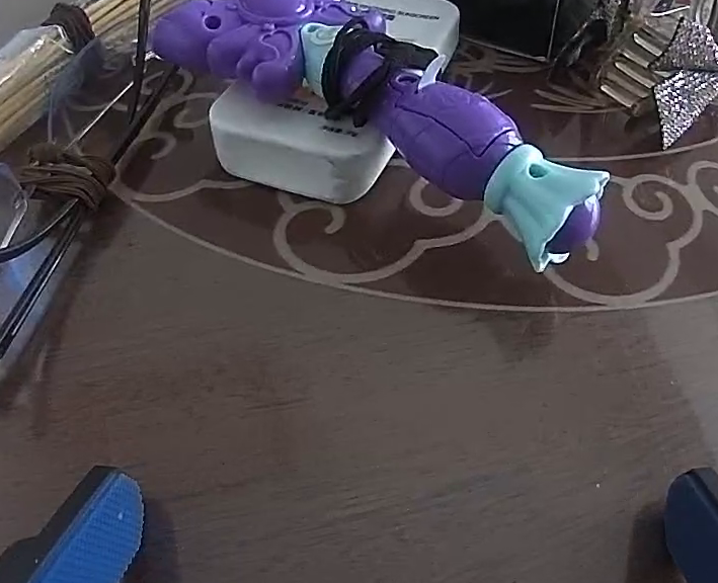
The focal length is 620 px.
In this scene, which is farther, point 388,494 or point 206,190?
point 206,190

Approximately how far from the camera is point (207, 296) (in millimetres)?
147

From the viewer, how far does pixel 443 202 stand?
0.159 m

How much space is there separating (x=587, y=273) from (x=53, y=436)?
131mm

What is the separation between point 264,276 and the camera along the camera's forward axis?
0.149 metres

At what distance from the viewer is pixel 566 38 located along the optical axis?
18.6 cm

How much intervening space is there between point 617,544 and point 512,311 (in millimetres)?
57

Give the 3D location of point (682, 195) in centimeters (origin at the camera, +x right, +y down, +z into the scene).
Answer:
(9.1, -2.7, 15.8)

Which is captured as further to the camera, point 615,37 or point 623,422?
point 615,37

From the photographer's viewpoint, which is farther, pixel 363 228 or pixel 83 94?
pixel 83 94

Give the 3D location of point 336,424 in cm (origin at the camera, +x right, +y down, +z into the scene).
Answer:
(-0.5, 2.7, 12.6)

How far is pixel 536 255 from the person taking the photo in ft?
0.400

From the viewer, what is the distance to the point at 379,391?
130 mm

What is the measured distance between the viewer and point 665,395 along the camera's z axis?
12.4 cm

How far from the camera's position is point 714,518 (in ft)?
0.281

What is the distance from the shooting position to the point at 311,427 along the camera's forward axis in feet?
0.413

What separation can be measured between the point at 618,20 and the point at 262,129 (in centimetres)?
11.9

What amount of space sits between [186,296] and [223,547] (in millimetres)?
61

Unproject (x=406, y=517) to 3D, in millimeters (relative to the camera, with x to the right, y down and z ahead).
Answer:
(9, 43, 114)

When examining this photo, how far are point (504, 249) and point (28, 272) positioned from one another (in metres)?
0.127

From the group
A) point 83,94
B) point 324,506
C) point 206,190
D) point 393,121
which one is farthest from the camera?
point 83,94

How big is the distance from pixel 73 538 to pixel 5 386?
0.218 feet

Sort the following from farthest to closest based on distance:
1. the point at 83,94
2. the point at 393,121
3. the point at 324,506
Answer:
the point at 83,94 → the point at 393,121 → the point at 324,506
